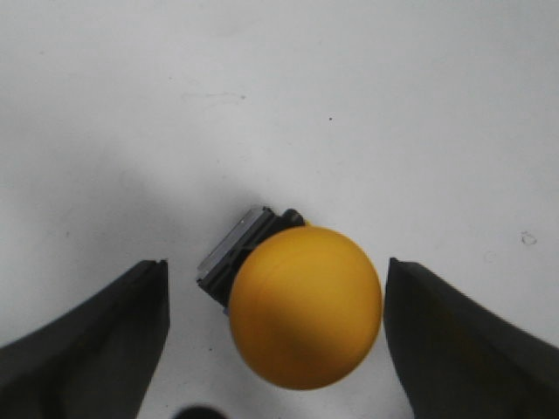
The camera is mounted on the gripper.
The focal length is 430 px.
Is the yellow button small enough across to fit a 7 centimeters opening? (Y/N)
Y.
